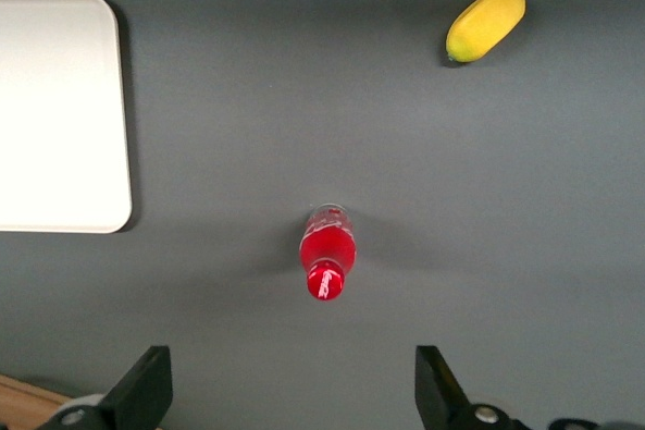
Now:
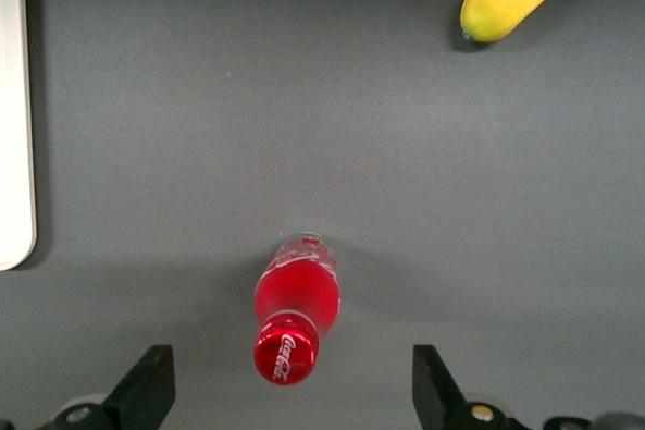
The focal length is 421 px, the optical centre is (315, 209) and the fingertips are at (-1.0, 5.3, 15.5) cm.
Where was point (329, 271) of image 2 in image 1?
[348, 234]
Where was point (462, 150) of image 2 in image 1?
[447, 142]
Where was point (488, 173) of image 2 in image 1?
[467, 160]
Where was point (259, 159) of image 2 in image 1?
[294, 149]
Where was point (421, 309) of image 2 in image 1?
[417, 260]
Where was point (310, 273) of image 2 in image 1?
[336, 236]
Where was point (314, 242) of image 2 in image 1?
[337, 212]
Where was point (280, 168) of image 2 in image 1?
[310, 155]
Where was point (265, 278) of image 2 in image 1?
[308, 238]
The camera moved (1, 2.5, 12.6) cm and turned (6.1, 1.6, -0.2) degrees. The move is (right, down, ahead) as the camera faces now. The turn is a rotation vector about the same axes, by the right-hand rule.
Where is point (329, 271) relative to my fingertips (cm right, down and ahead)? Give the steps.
In image 1: (348, 234)
Lens distortion: small
Corrected for the turn = (348, 234) rotated by (-6.1, -1.6, 0.2) degrees = (336, 279)
Parallax in y = 279 - 271 = 8 px, too small to triangulate
Depth ≈ 25.9 cm
Right of the camera = (x - centre x) · depth / focal length = (329 - 315) · 25.9 / 421 = 0.9 cm
Down from the camera = (y - centre y) · depth / focal length = (271 - 209) · 25.9 / 421 = 3.8 cm
Offset = (right, down, depth) - fingertips = (0.9, 3.8, 25.9) - (-1.0, 5.3, 15.5) = (1.9, -1.5, 10.4) cm
Between the fingers? no
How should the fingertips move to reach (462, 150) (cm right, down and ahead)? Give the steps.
In image 1: (447, 142)
Lens distortion: small
Corrected for the turn = (447, 142) rotated by (-6.1, -1.6, 0.2) degrees = (433, 188)
Parallax in y = 188 - 150 = 38 px
Pixels from centre = 188 - 209 = -21 px
Depth = (focal length · move down - pixels from centre · move ahead) / parallax = (421 · 2.5 - (-21) · 12.6) / 38 = (1052.5 - (-264.6)) / 38 = 1317.1 / 38 = 34.7 cm
Right of the camera = (x - centre x) · depth / focal length = (462 - 315) · 34.7 / 421 = 12.1 cm
Down from the camera = (y - centre y) · depth / focal length = (150 - 209) · 34.7 / 421 = -4.9 cm
Offset = (right, down, depth) - fingertips = (12.1, -4.9, 34.7) - (-1.0, 5.3, 15.5) = (13.1, -10.2, 19.2) cm
Between the fingers? no
